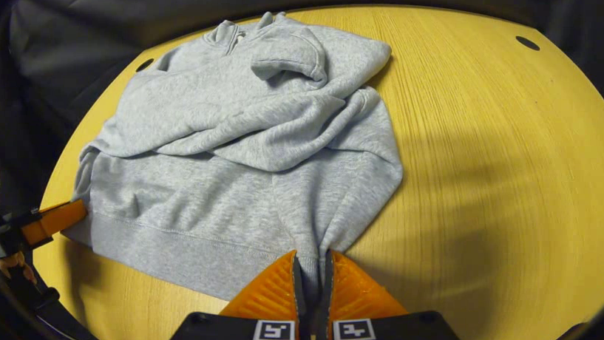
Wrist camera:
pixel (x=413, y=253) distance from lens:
14.9 centimeters
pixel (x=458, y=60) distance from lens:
23.9 centimeters
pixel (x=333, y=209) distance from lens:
17.2 centimeters
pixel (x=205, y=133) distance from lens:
21.3 centimeters
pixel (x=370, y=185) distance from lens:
17.4 centimeters
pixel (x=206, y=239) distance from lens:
17.7 centimeters
